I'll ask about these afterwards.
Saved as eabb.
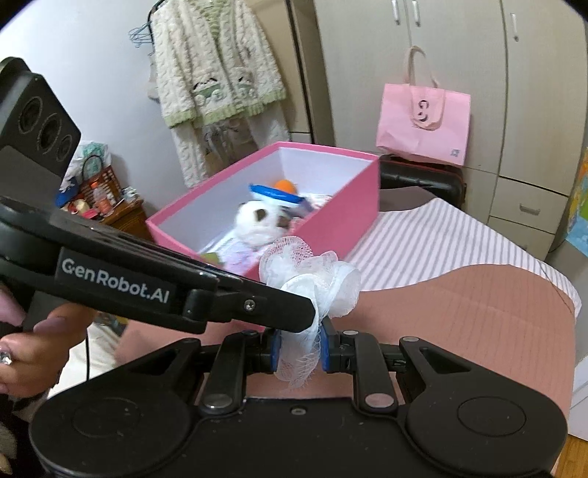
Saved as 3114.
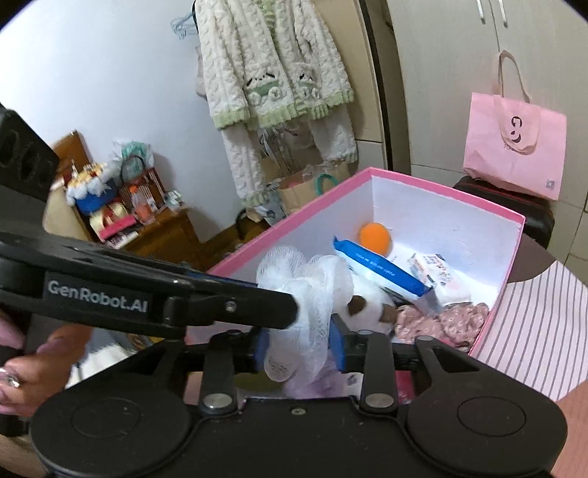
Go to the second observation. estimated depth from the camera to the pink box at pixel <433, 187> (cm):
27.4
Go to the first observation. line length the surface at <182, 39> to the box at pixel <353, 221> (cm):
100.1
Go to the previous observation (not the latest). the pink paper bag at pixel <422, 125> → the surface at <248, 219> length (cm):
73.2
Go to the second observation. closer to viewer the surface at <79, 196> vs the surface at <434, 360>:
surface at <434, 360>
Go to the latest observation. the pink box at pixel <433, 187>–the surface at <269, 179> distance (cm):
128.9
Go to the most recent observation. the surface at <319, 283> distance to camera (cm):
13.6
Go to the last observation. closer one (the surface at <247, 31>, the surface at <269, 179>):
surface at <247, 31>
